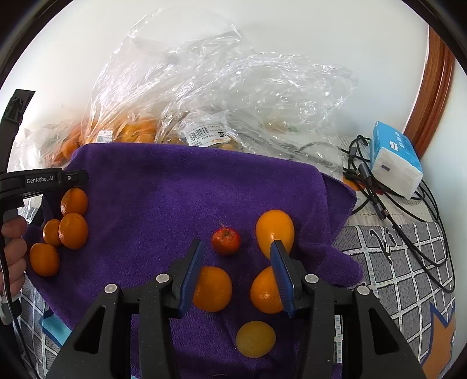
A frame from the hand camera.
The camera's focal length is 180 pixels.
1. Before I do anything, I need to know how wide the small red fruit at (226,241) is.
2.4 cm
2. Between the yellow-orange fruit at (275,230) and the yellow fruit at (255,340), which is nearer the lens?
the yellow fruit
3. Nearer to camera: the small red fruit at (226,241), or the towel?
the small red fruit
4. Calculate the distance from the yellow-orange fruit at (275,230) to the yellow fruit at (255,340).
7.9 cm
